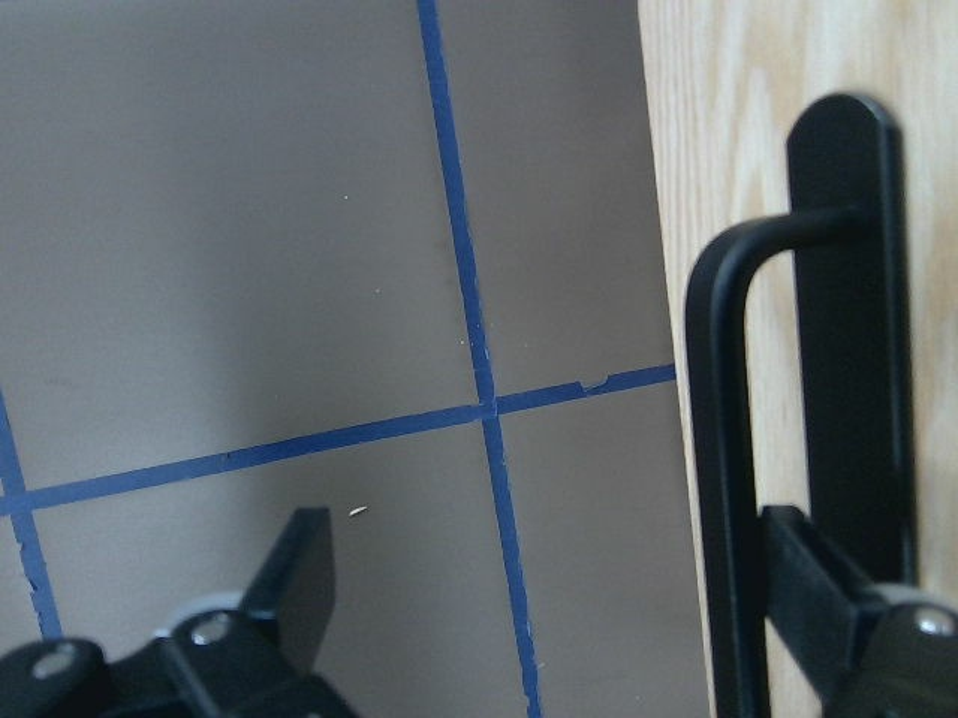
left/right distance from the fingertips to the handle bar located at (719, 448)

For the handle bar located at (719, 448): 33 millimeters to the right.

